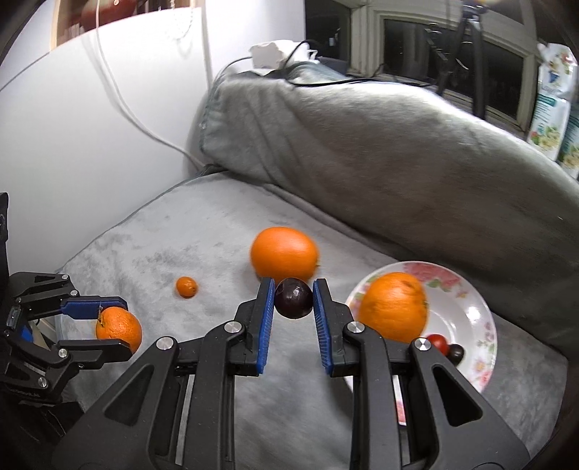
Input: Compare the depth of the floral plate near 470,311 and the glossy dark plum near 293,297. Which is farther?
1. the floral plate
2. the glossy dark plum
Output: 1
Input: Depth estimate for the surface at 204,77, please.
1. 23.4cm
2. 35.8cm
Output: 2
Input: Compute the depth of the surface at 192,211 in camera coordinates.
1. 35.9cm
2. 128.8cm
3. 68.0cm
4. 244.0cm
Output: 1
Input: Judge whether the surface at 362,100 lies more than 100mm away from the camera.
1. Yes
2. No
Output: 1
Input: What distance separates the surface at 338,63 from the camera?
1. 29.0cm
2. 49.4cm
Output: 1
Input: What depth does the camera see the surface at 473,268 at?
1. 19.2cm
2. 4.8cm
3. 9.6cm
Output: 1
